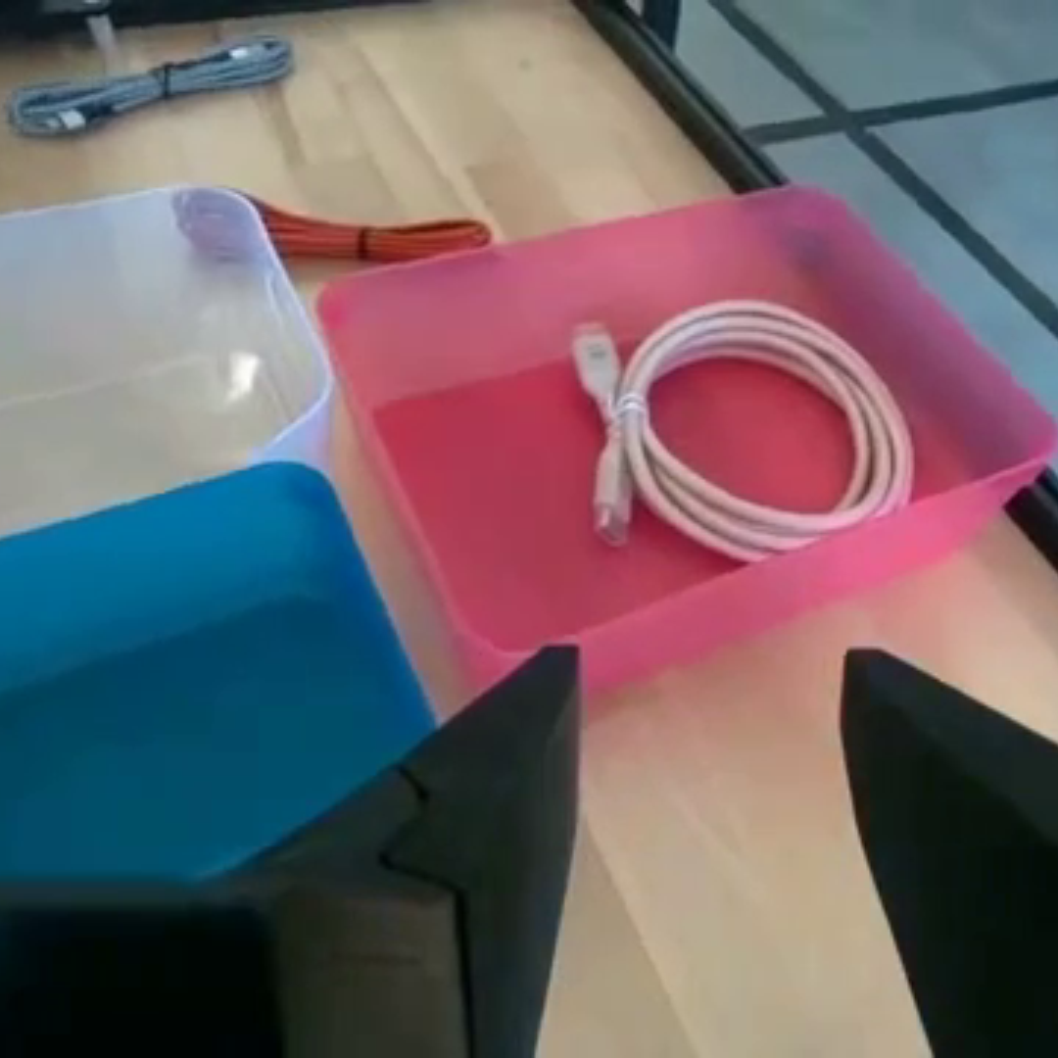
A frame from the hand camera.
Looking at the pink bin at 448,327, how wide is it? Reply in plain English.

Around 0.258 metres, I'd say.

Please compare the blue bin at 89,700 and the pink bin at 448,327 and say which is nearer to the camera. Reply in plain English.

I'd say the blue bin.

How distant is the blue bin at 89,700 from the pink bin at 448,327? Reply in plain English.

Roughly 0.204 metres.

